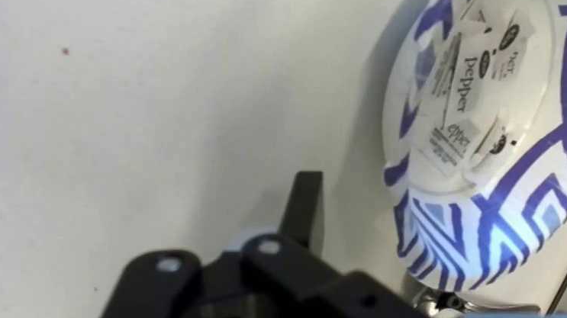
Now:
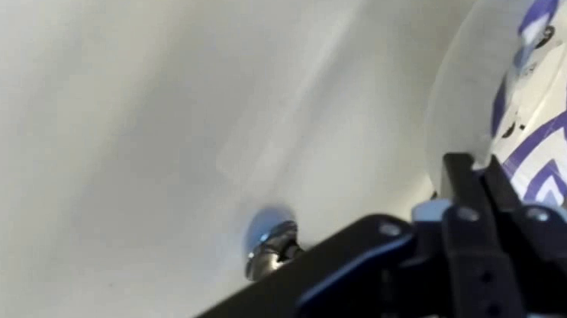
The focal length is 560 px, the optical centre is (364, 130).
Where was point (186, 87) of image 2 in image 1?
[351, 122]
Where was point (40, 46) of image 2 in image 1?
[219, 84]
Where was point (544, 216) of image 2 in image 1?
on the gripper
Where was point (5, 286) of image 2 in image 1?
out of view
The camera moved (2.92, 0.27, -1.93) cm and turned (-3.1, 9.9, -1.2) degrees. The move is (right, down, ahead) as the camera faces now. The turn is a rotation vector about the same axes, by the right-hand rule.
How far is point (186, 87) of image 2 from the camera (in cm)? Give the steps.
In image 1: (351, 122)
Lens distortion: small
Corrected for the turn = (351, 122) rotated by (3.1, -9.9, 1.2) degrees = (253, 90)
Shift in x = 253 - 186 = 67 px
Pixels from centre = 253 - 364 = -111 px
Depth = (focal length × move right - pixels from centre × move ahead) / shift = (560 × 2.92 - (-111) × (-1.93)) / 67 = (1635.2 - 214.23) / 67 = 1420.97 / 67 = 21.2 cm
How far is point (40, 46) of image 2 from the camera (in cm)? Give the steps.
In image 1: (219, 84)
Lens distortion: small
Corrected for the turn = (219, 84) rotated by (3.1, -9.9, 1.2) degrees = (110, 45)
Shift in x = 110 - 40 = 70 px
Pixels from centre = 110 - 364 = -254 px
Depth = (focal length × move right - pixels from centre × move ahead) / shift = (560 × 2.92 - (-254) × (-1.93)) / 70 = (1635.2 - 490.22) / 70 = 1144.98 / 70 = 16.4 cm
